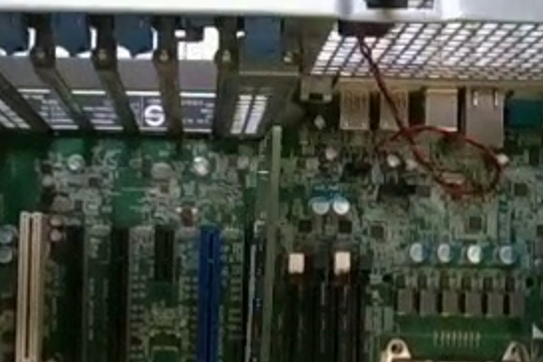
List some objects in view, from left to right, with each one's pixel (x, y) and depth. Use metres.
- blue plastic clip: [72, 32], 0.247 m
- blue plastic clip: [134, 34], 0.248 m
- blue plastic clip: [261, 36], 0.247 m

